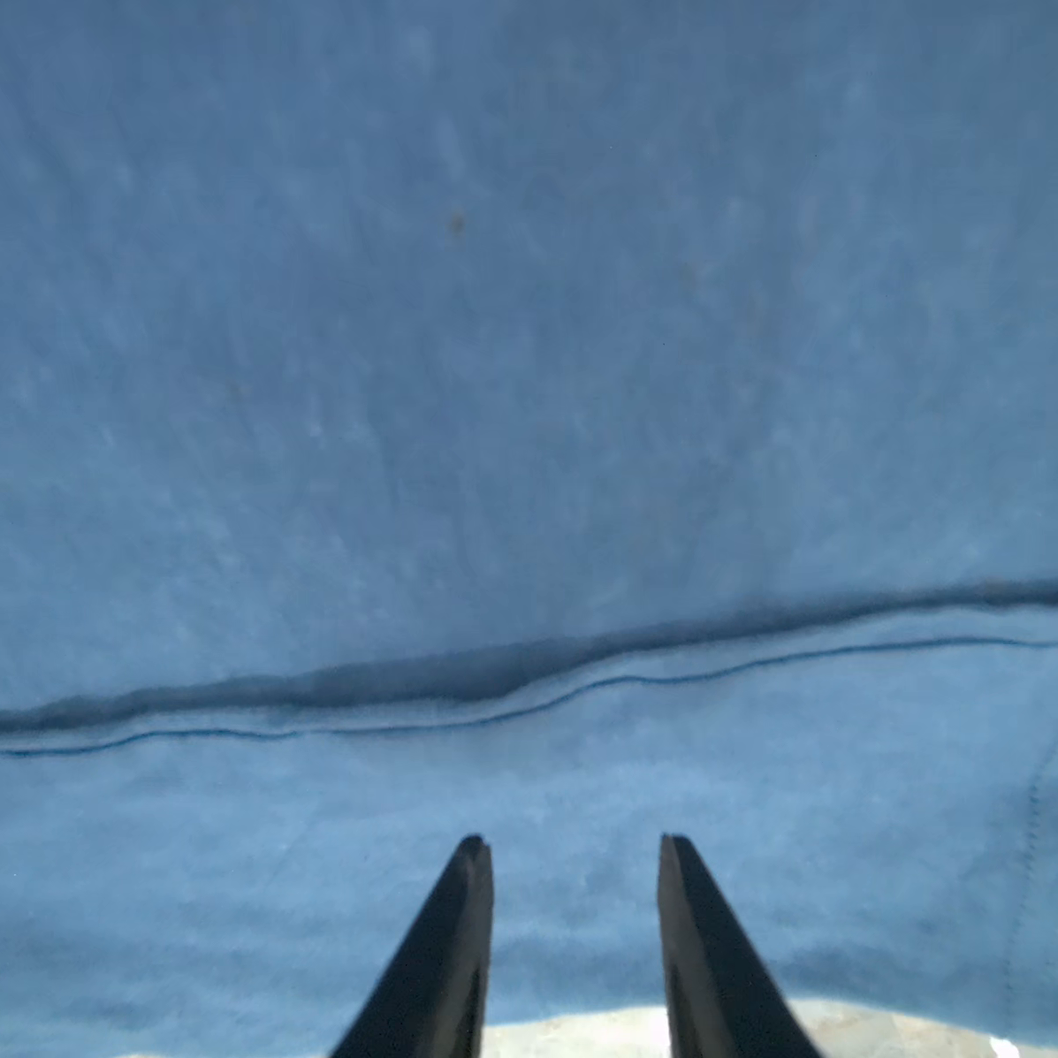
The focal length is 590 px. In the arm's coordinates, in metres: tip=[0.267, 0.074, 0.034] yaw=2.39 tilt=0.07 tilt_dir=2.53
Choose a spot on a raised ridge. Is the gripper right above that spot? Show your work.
Raised ridge: at (582, 653)
Where the gripper would land: (582, 755)
Offset right in the picture ≈ 0.000 m
Offset up in the picture ≈ 0.022 m
Picture right, in the arm's axes = (cos(yaw), sin(yaw)) = (cos(2.39), sin(2.39)) = (-0.731, 0.683)
Picture up, in the arm's axes = (-sin(yaw), cos(yaw)) = (-0.683, -0.731)
Move = offset right * picture right + offset up * picture up = 0.000 * (-0.731, 0.683) + 0.022 * (-0.683, -0.731) = (-0.015, -0.016) m
Target = tip + move = (0.267, 0.074) + (-0.015, -0.016) = (0.252, 0.058) m
Distance to move = sqrt((-0.015)^2 + (-0.016)^2) = 0.022 m
Lined up (within 0.02 m)? 0.022 >= 0.02, so no
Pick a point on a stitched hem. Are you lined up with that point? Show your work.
Stitched hem: at (1032, 870)
Where the gripper would land: (582, 755)
Offset right in the picture ≈ 0.103 m
Offset up in the picture ≈ -0.037 m
Picture right, in the arm's axes = (cos(yaw), sin(yaw)) = (cos(2.39), sin(2.39)) = (-0.731, 0.683)
Picture up, in the arm's axes = (-sin(yaw), cos(yaw)) = (-0.683, -0.731)
Move = offset right * picture right + offset up * picture up = 0.103 * (-0.731, 0.683) + (-0.037) * (-0.683, -0.731) = (-0.050, 0.097) m
Target = tip + move = (0.267, 0.074) + (-0.050, 0.097) = (0.217, 0.171) m
Distance to move = sqrt((-0.050)^2 + 0.097^2) = 0.109 m
Lined up (within 0.02 m)? 0.109 >= 0.02, so no
